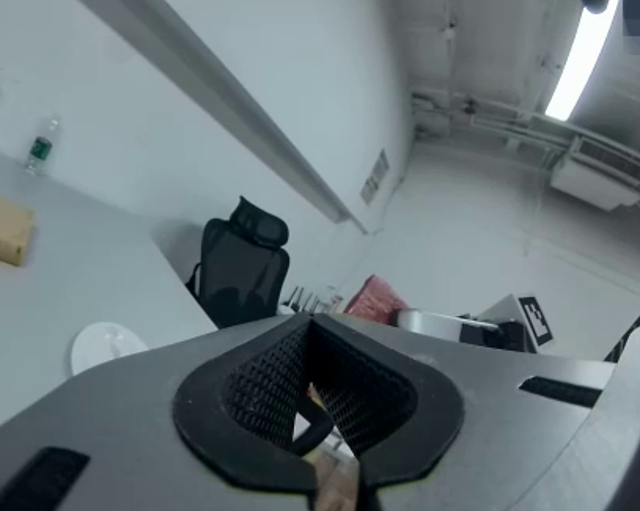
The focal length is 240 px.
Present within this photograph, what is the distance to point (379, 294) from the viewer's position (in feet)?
0.651

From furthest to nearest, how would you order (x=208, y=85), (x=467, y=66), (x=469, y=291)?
(x=469, y=291)
(x=467, y=66)
(x=208, y=85)

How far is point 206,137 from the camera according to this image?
3.034 feet

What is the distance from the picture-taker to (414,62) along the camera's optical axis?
175.6 cm

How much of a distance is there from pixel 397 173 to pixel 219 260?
2.522 meters

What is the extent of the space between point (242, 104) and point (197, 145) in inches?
11.73

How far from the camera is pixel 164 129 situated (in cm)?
75.7

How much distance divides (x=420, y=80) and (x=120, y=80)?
2596 millimetres

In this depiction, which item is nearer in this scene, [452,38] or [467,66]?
[452,38]

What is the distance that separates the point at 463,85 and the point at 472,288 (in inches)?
83.19

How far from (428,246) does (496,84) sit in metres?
1.842

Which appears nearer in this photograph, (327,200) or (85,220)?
(85,220)

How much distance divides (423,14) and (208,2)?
1.767 metres

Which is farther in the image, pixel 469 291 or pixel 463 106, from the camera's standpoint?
pixel 469 291

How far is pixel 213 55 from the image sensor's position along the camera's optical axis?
2.055ft

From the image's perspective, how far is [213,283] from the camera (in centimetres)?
90.1

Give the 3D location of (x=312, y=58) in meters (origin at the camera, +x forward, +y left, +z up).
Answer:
(0.970, 0.027, 1.015)

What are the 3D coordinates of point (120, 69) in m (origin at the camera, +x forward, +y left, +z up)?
(0.499, 0.703, 0.608)

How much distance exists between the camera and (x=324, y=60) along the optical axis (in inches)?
40.76

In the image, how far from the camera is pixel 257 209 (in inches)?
43.91

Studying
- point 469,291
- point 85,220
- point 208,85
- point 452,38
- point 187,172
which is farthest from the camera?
point 469,291

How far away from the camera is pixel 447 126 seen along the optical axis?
241.0cm

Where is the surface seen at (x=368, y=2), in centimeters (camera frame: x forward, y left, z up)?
(102.0, -37.2, 165.6)
